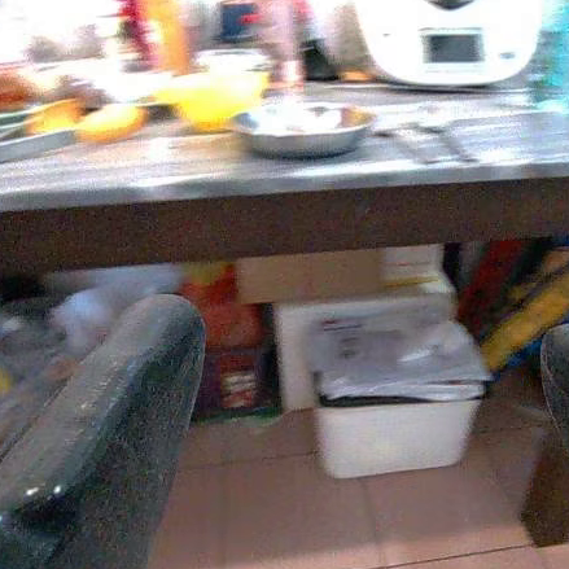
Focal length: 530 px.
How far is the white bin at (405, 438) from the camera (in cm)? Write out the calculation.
Physical size ~ 29.9 cm
Edges: (317, 443), (468, 436)
Size in the image = sqrt((468 - 317)**2 + (443 - 436)**2) = 151 px
Depth = focal length * physical size / size in the image = 530 * 29.9 / 151 = 104.9 cm
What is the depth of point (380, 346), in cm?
102.7
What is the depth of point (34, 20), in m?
0.88
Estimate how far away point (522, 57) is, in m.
0.86
